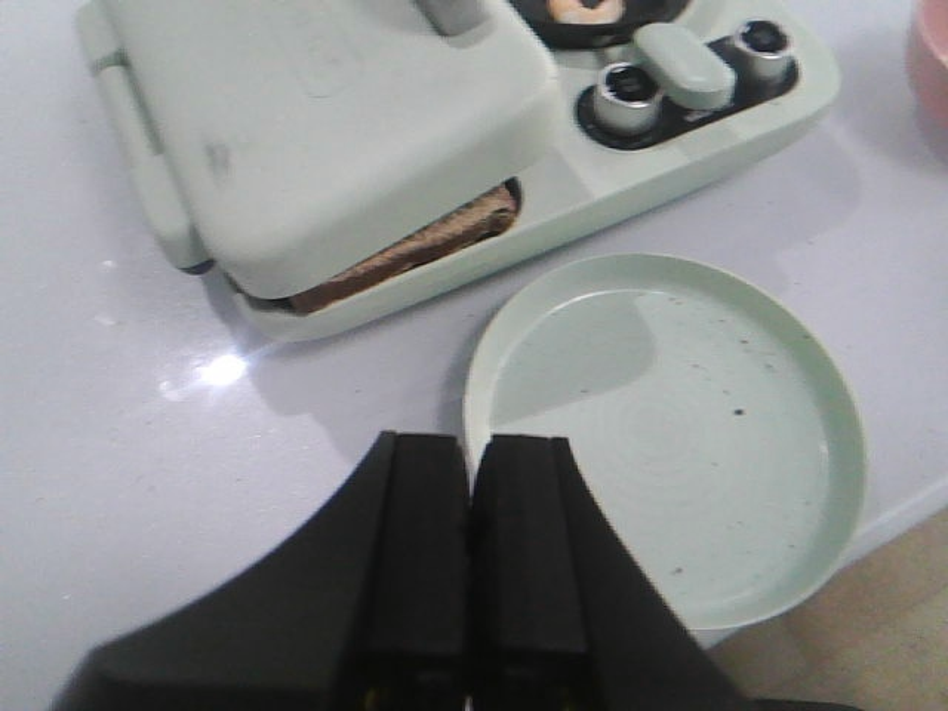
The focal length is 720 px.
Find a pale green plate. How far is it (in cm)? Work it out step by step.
Pixel: (708, 421)
Edge pixels: (516, 295), (843, 550)
Apparent size = √((843 - 516)² + (550 - 295)²) = 415 px
Actual size ≈ 18.6 cm
Depth = focal length · actual size / apparent size = 720 · 18.6 / 415 = 32.3 cm
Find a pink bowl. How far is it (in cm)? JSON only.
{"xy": [926, 70], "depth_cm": 43.1}
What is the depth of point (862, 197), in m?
0.436
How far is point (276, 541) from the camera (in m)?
0.331
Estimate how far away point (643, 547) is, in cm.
32.7
